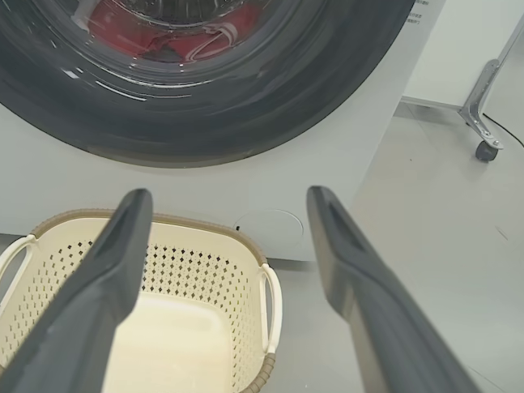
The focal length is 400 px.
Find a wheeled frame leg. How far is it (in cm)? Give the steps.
Position in the image: (491, 147)
Opposite edges: (479, 76), (482, 161)
Size in the image = √((482 − 479)² + (161 − 76)²) = 85 px
Physical size ≈ 24.8 cm
Depth = focal length × physical size / size in the image = 400 × 24.8 / 85 = 116.7 cm
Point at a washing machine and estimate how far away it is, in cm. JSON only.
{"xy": [155, 6], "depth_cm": 47.3}
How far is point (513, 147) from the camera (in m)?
1.20
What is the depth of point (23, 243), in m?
0.43
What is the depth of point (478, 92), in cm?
114.6
